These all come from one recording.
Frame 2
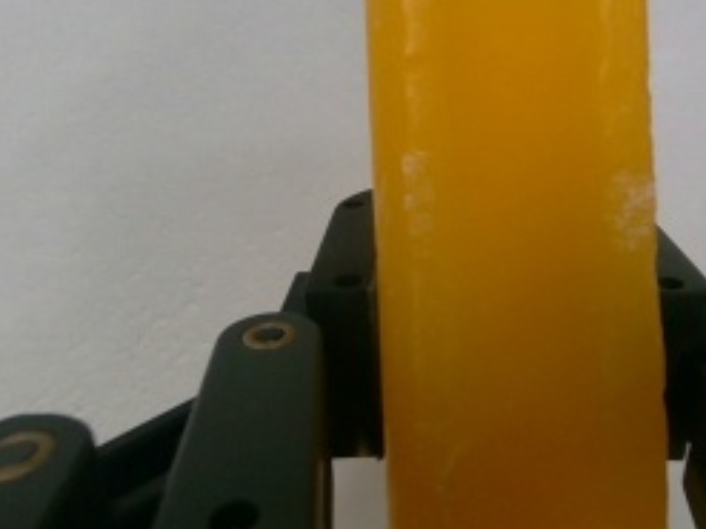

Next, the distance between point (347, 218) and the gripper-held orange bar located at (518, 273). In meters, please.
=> about 0.046 m
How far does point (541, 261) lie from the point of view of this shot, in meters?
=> about 0.071 m
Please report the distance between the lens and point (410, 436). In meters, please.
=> about 0.074 m
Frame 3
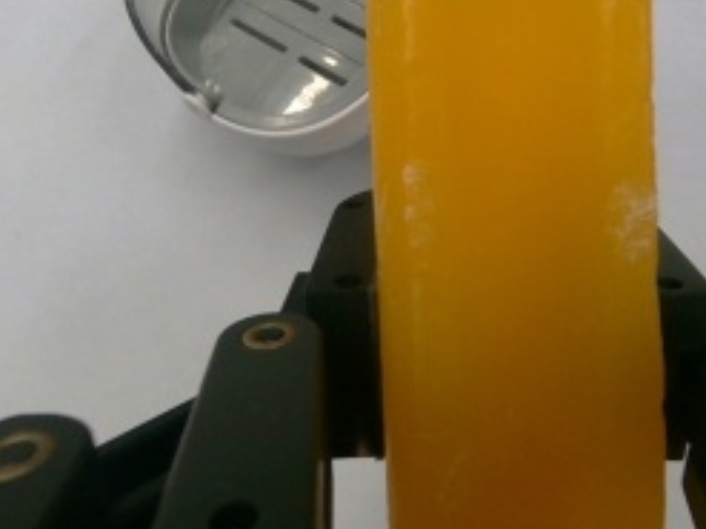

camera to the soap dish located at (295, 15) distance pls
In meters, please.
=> about 0.189 m
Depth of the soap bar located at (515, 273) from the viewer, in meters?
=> about 0.071 m
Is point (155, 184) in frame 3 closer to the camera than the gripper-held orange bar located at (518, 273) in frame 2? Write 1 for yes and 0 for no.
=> 0
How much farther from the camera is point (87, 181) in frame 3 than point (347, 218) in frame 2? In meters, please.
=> 0.128 m
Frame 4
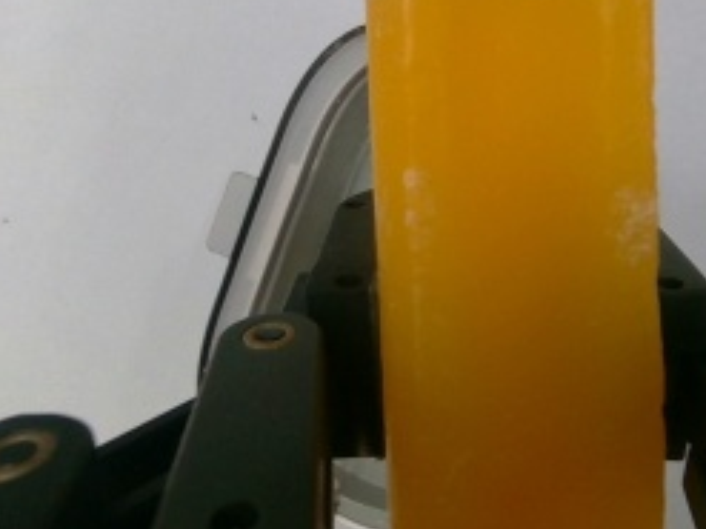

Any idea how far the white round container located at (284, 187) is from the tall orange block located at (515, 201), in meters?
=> about 0.083 m
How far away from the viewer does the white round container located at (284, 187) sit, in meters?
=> about 0.146 m
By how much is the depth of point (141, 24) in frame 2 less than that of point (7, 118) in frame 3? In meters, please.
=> 0.078 m
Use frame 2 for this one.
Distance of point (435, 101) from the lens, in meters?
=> about 0.072 m
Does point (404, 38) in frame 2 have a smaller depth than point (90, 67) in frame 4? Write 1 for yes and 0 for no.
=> 1
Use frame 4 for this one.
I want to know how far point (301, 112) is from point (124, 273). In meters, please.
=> about 0.122 m
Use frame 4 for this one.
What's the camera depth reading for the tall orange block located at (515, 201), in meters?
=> about 0.071 m
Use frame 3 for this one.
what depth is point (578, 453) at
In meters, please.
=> about 0.071 m
